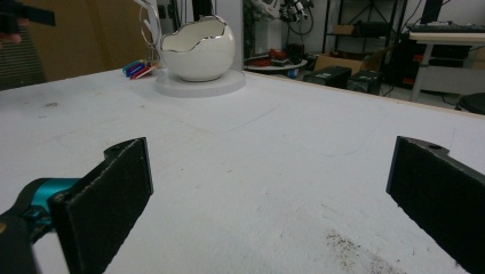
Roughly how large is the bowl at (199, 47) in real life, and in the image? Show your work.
Physical span ≈ 12.6 cm
Opposite edges: (167, 68), (232, 35)
Apparent span = √((232 - 167)² + (68 - 35)²) = 73 px
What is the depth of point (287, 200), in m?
0.189
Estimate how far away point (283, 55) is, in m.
2.923
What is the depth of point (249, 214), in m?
0.177
